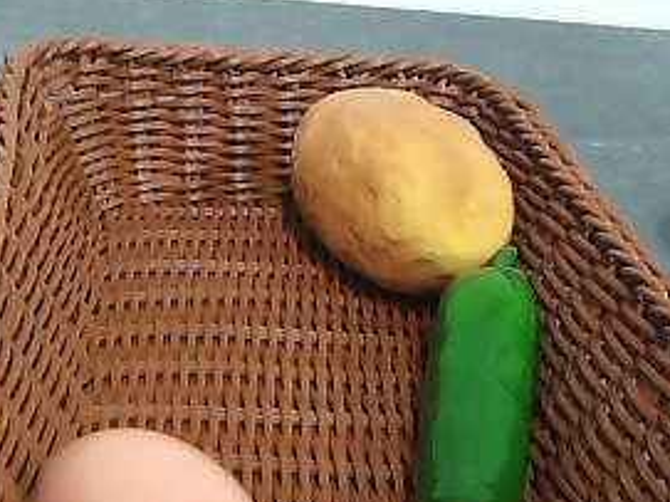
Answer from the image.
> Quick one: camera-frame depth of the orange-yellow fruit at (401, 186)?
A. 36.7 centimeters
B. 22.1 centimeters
A
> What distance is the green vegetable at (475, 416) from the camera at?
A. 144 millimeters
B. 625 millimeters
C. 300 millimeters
C
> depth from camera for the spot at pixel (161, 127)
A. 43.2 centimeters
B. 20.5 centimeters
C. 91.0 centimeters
A
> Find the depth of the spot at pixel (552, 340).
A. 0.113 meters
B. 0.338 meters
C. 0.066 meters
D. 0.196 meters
B
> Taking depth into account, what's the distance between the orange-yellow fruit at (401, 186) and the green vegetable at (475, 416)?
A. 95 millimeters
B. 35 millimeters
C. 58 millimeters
A
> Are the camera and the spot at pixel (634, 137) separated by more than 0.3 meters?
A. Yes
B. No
A
